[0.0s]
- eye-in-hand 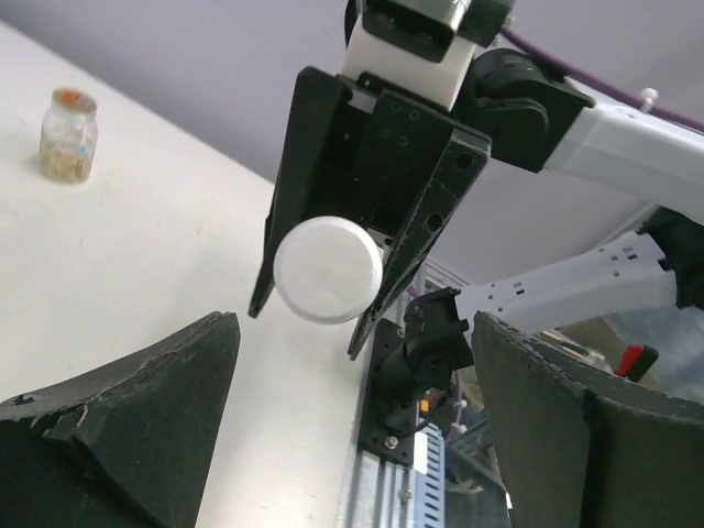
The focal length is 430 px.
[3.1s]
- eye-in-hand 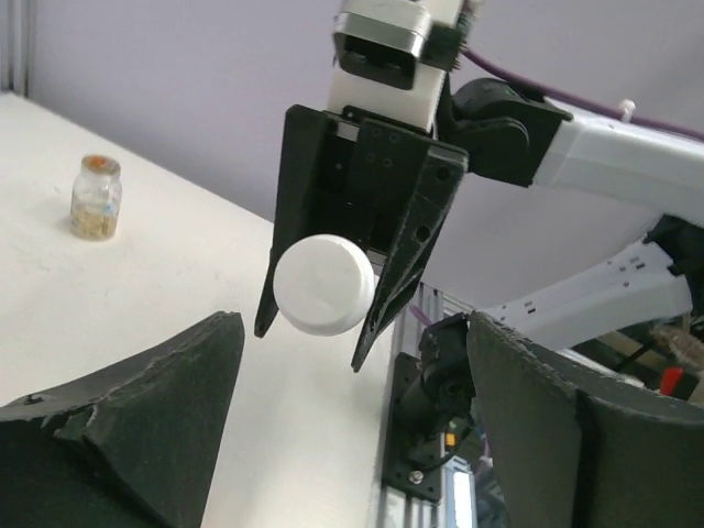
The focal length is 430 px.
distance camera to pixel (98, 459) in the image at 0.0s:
7.0 centimetres
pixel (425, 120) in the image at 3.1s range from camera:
23.7 centimetres
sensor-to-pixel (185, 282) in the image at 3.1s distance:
53.9 centimetres
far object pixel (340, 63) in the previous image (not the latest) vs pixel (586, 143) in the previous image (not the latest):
pixel (340, 63) in the previous image (not the latest)
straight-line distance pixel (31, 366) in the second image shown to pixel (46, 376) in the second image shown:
1.7 centimetres
